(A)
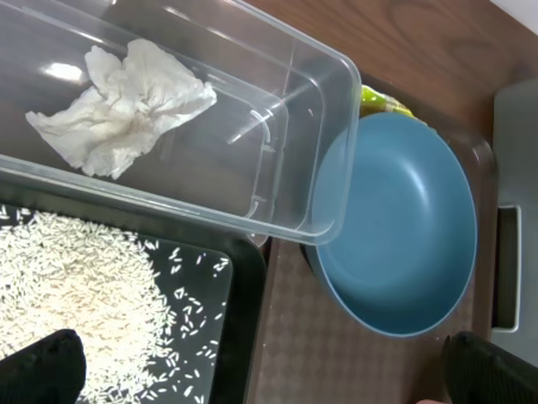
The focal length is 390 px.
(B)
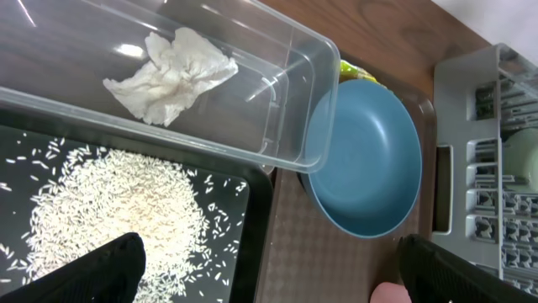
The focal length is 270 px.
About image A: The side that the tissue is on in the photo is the left.
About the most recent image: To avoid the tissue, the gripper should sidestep right.
